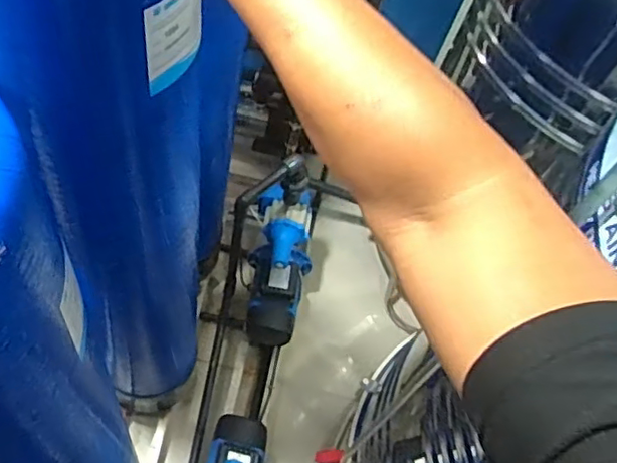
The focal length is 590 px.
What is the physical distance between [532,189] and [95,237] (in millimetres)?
666

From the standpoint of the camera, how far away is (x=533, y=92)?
1.211 meters

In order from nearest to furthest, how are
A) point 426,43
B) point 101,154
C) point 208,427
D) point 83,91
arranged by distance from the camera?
point 83,91, point 101,154, point 208,427, point 426,43

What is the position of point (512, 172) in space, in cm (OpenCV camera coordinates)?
(10.3, -3.1, 34.0)

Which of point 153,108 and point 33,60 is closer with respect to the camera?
point 33,60

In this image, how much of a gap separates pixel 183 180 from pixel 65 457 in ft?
1.321

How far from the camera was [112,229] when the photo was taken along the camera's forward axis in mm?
840

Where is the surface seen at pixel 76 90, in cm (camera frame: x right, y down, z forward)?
(-25.7, -15.6, 61.9)

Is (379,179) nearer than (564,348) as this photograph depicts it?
No

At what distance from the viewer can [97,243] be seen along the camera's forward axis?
857mm

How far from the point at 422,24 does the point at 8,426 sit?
1737 mm

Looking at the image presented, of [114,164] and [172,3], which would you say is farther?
[114,164]

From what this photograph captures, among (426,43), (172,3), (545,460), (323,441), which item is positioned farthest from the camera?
(426,43)

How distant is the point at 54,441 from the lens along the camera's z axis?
1.980 ft

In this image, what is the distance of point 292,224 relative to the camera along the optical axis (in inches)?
60.24

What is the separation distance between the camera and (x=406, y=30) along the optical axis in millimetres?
1974

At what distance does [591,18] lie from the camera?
1.128 m

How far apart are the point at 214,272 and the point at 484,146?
1.488 meters

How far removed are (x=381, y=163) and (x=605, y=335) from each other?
0.464 ft

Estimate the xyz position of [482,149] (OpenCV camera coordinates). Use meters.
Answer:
(0.089, -0.044, 0.341)

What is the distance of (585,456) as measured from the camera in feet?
0.872

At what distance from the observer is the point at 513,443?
287mm

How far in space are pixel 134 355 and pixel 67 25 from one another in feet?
2.888
